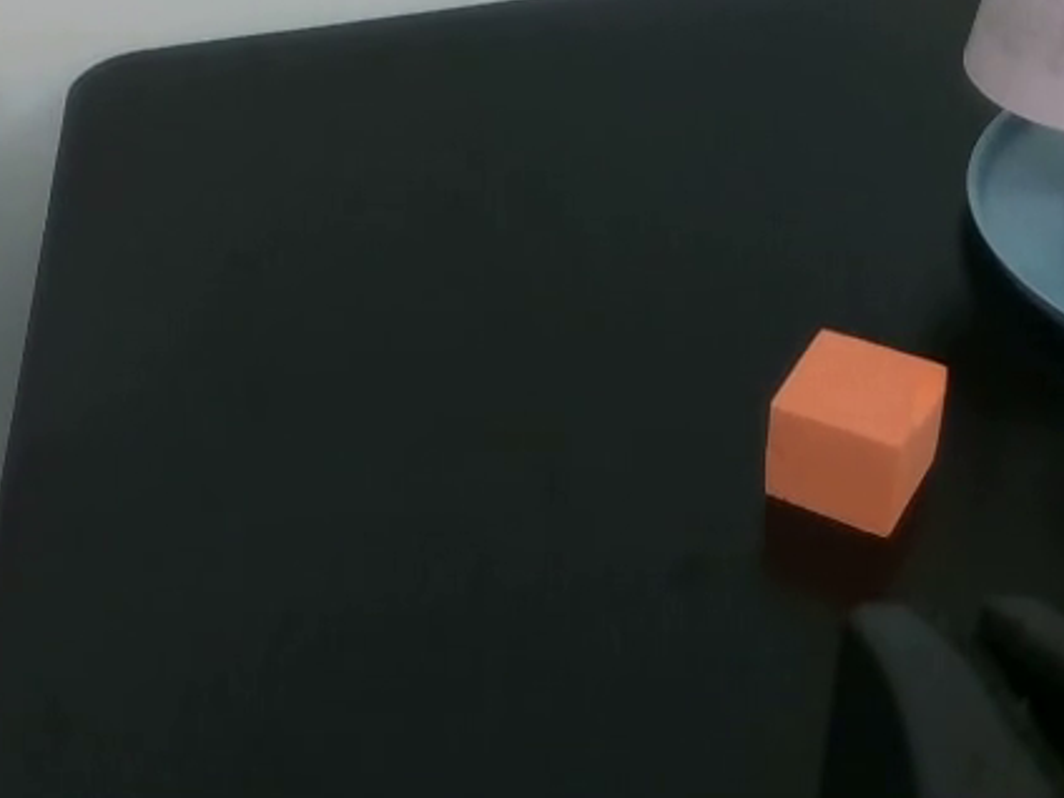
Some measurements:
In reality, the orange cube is 5.1 cm wide.
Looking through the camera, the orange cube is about 44.1 cm away.
